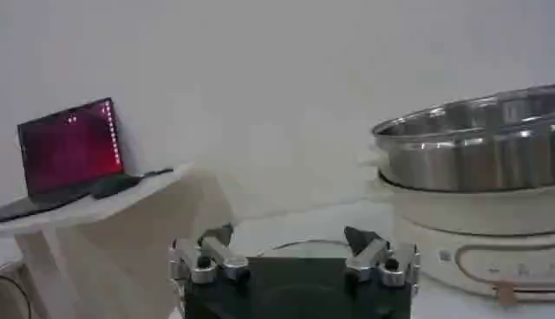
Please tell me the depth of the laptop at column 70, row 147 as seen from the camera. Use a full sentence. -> The camera sees the laptop at column 70, row 147 at a depth of 890 mm.
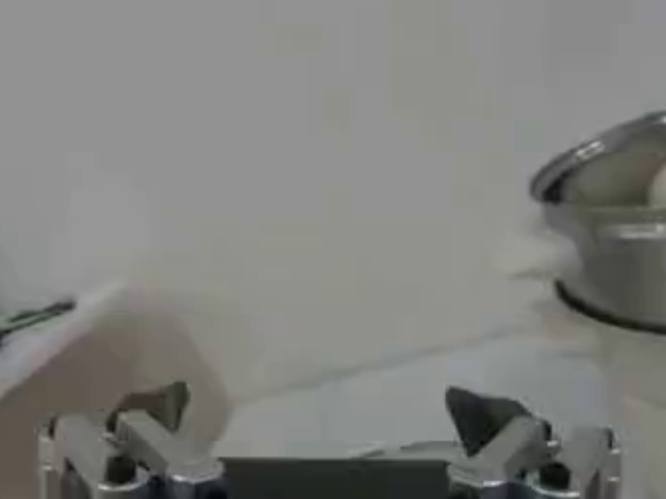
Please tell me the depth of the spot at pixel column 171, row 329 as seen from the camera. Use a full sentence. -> The camera sees the spot at pixel column 171, row 329 at a depth of 851 mm.
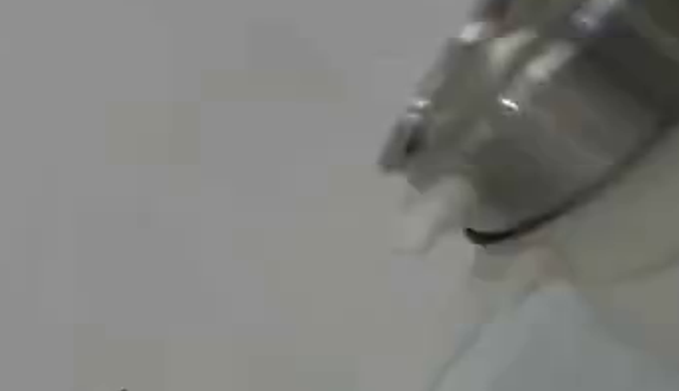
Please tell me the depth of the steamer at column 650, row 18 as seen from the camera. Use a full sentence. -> The camera sees the steamer at column 650, row 18 at a depth of 280 mm.
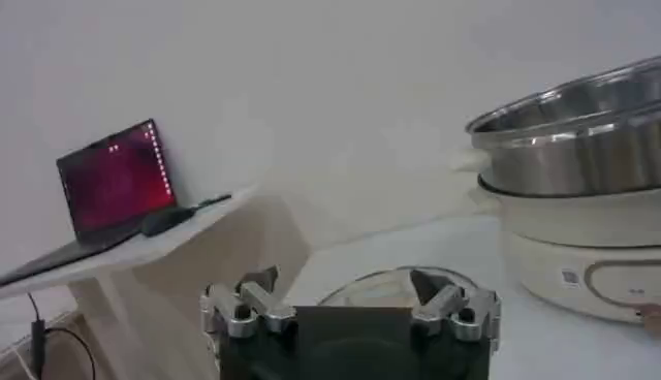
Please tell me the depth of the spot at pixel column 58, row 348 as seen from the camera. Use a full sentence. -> The camera sees the spot at pixel column 58, row 348 at a depth of 1051 mm.
